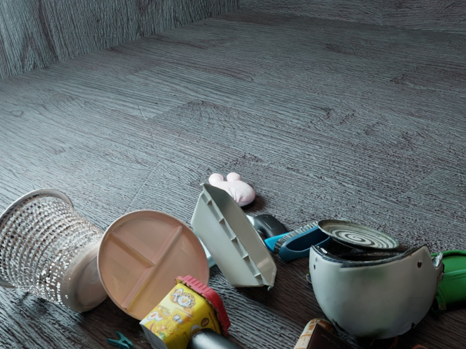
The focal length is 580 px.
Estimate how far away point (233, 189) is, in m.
1.461
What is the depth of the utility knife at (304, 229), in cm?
130.9
